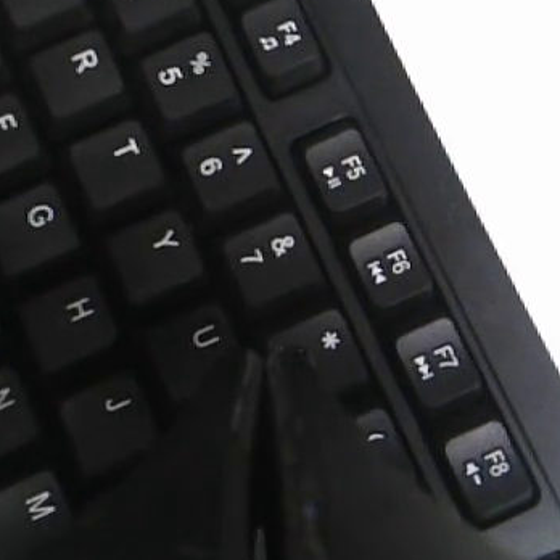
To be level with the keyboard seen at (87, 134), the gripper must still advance 4.6 cm.
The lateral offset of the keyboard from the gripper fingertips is 3.2 cm left.
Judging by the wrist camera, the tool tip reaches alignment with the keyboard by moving up.
